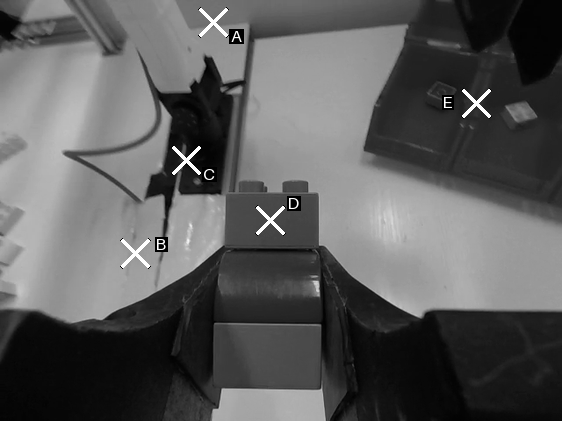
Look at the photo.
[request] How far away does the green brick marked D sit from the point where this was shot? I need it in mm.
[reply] 115 millimetres
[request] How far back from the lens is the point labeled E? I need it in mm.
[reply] 443 millimetres
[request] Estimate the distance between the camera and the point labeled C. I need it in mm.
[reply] 554 millimetres
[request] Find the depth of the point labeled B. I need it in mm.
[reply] 511 millimetres
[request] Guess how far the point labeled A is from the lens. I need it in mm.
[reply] 699 millimetres
